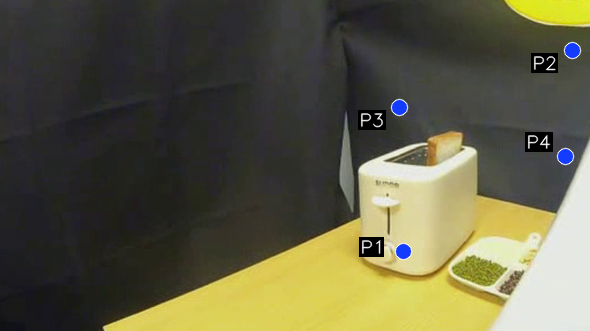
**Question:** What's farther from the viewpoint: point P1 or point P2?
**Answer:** point P2

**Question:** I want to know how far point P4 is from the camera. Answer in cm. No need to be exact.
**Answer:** 62 cm

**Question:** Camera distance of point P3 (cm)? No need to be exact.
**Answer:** 92 cm

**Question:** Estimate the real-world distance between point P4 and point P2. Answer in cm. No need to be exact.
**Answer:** 25 cm

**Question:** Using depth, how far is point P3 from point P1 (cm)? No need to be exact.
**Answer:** 57 cm

